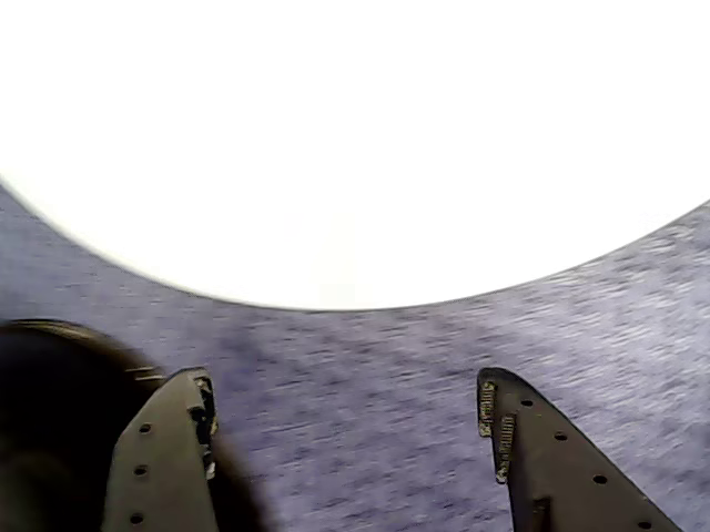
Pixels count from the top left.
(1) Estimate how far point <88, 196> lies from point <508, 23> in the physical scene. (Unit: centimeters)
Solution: Close to 10.3 cm.
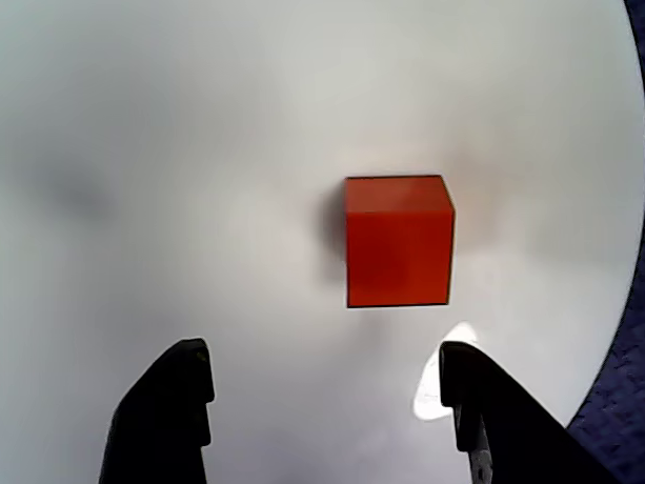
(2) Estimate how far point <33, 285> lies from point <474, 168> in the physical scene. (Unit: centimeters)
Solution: Close to 11.7 cm.
